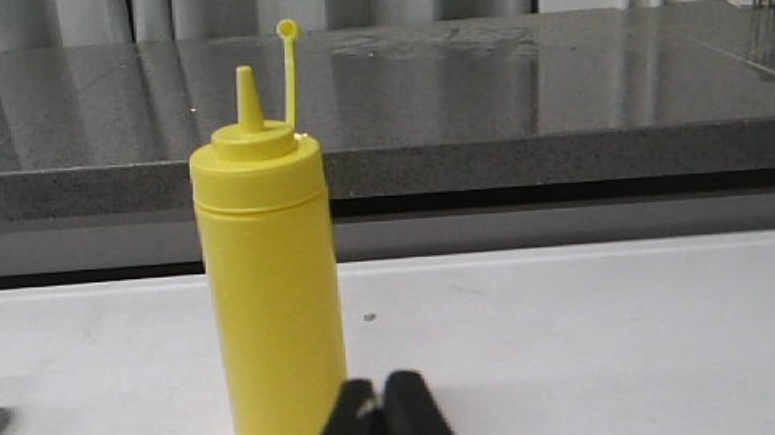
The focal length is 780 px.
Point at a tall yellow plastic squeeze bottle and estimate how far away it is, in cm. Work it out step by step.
Location: (259, 174)
Endpoints: (205, 260), (332, 239)
Size in pixels = √((332 − 205)² + (260 − 239)²) = 129 px
Physical size ≈ 5.9 cm
Distance = focal length × physical size / size in pixels = 780 × 5.9 / 129 = 35.7 cm
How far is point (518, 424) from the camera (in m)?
0.407
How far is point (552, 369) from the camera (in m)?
0.449
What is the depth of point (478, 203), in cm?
60.6
